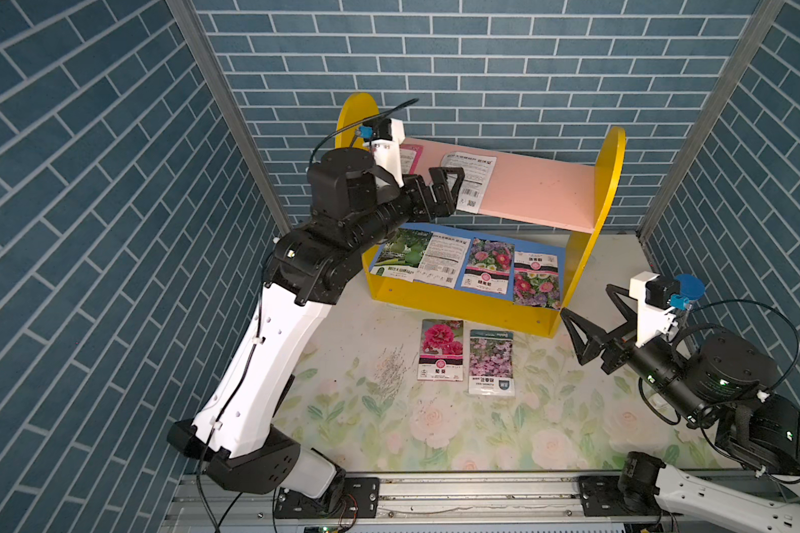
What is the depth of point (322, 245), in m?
0.410
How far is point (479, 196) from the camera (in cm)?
73.1
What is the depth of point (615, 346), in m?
0.478
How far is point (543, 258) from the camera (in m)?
0.971
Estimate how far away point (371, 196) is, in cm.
42.5
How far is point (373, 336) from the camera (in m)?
0.998
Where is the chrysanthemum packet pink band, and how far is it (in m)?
(489, 264), 0.963 m
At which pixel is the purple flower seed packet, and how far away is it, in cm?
(491, 352), 95.3 cm
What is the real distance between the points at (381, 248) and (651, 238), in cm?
89.6
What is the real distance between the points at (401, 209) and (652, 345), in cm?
37.1
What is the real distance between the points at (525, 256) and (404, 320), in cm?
37.3
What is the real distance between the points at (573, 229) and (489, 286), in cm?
28.8
